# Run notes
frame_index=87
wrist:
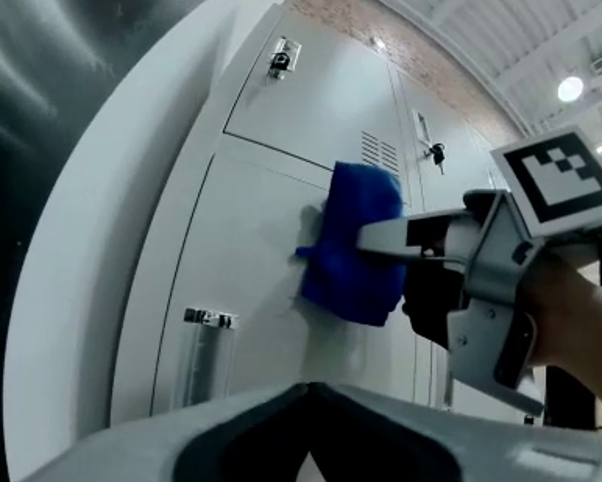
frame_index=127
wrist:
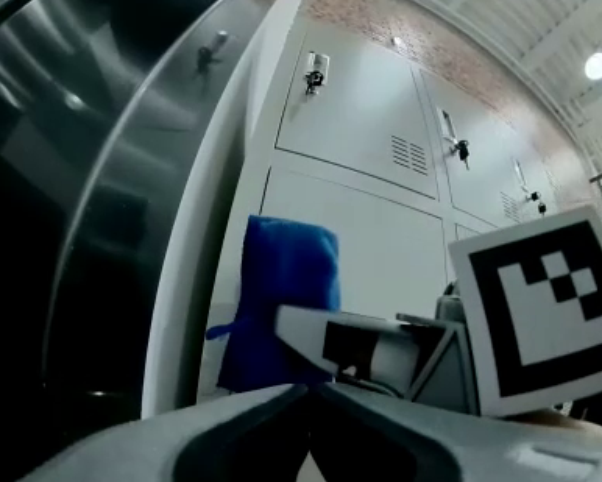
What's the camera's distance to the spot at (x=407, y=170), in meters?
0.342 m from the camera.
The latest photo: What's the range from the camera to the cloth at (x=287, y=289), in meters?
Depth: 0.160 m.
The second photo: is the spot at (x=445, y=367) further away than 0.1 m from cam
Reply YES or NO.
NO
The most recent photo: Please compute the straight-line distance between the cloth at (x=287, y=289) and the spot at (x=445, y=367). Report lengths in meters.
I get 0.112 m.
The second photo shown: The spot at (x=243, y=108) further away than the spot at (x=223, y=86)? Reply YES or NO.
YES
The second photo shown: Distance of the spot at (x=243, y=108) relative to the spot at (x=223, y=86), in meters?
Looks like 0.164 m.
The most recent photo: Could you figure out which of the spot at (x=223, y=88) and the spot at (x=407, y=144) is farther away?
The spot at (x=407, y=144) is further.
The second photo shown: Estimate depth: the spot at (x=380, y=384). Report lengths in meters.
Roughly 0.093 m from the viewpoint.
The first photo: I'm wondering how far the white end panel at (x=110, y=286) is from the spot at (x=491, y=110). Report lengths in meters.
It's about 4.053 m.
